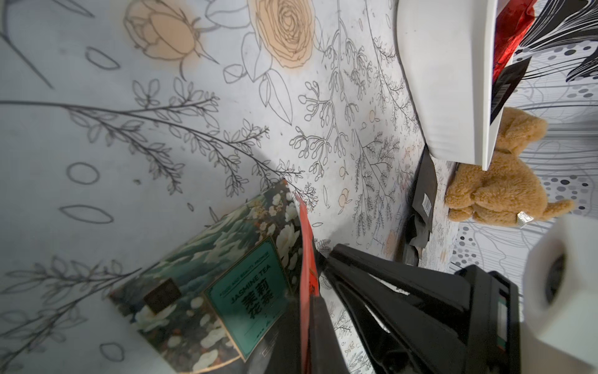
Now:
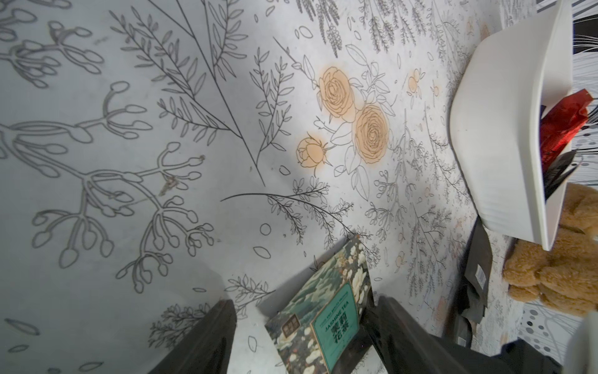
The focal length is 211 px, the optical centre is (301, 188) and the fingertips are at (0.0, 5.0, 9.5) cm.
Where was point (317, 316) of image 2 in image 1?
[215, 282]
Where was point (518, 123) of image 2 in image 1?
[473, 12]
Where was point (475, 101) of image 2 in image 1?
out of view
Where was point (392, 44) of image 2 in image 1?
out of view
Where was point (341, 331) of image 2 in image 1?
[261, 304]
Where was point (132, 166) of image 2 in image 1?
out of view
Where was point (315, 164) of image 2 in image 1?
[178, 56]
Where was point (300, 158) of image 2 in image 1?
[139, 38]
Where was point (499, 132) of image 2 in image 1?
[451, 28]
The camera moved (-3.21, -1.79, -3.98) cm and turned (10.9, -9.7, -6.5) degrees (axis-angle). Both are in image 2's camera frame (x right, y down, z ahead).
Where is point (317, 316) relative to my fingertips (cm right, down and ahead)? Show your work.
Same point in image 1: (215, 282)
Lens distortion: small
Without the rotation = (215, 282) rotated by (-10.9, 9.7, 6.5) degrees = (235, 318)
Parallax in x = 235 − 317 = -82 px
Pixels from centre = 235 − 301 = -66 px
Depth = (focal length × move right − pixels from centre × move ahead) ÷ parallax = (211 × (-3.21) − (-66) × (-3.98)) ÷ (-82) = (-677.31 − 262.68) ÷ (-82) = -939.99 ÷ (-82) = 11.5 cm
Right of the camera ≈ 0.9 cm
Down from the camera ≈ 6.6 cm
Offset = (right, down, depth) − fingertips = (0.9, 6.6, 11.5) − (0.0, 5.0, 9.5) = (0.9, 1.6, 2.0) cm
Would the fingertips close on that exact spot? no
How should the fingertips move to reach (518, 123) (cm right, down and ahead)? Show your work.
Same point in image 1: (473, 12)
Lens distortion: small
Without the rotation = (473, 12) rotated by (-10.9, 9.7, 6.5) degrees = (532, 71)
Parallax in y = 71 − 123 = -52 px
Pixels from centre = 71 − 188 = -117 px
Depth = (focal length × move down − pixels from centre × move ahead) ÷ parallax = (211 × (-1.79) − (-117) × (-3.98)) ÷ (-52) = (-377.69 − 465.66) ÷ (-52) = -843.35 ÷ (-52) = 16.2 cm
Right of the camera ≈ 16.7 cm
Down from the camera ≈ -4.7 cm
Offset = (right, down, depth) − fingertips = (16.7, -4.7, 16.2) − (0.0, 5.0, 9.5) = (16.7, -9.7, 6.7) cm
Would the fingertips close on that exact spot? no
